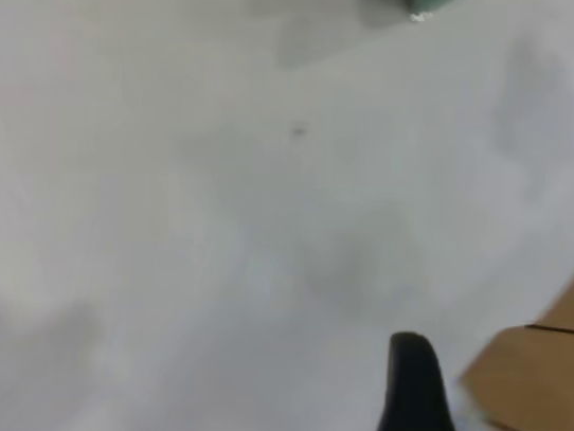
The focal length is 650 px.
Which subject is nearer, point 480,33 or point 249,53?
point 249,53

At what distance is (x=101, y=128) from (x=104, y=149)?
13 millimetres

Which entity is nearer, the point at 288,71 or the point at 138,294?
the point at 138,294

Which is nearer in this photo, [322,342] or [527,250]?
[322,342]

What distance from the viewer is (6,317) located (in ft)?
1.191

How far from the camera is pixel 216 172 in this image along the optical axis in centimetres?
43.7

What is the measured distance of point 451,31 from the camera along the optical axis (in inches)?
22.33

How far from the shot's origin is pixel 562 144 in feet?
2.085

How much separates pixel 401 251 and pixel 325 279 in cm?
7.8

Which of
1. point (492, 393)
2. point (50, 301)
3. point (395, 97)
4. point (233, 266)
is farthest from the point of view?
point (492, 393)

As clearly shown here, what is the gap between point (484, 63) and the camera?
23.06 inches

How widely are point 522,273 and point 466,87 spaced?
0.176m

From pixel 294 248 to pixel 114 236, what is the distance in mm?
128

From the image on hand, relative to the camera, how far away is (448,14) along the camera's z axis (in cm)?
56.7

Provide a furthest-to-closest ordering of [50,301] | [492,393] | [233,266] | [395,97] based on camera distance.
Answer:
1. [492,393]
2. [395,97]
3. [233,266]
4. [50,301]

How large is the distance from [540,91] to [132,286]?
1.436 feet

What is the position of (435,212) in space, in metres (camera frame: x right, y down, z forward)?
(0.124, -0.003, 0.539)

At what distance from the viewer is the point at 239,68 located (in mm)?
453

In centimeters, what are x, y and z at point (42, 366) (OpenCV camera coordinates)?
(-13.7, 8.5, 37.1)

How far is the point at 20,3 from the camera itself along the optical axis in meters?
0.383

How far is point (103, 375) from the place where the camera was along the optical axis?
387mm

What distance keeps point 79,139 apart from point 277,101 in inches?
5.62

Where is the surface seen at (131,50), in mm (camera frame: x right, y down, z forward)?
(-97, -103, 414)
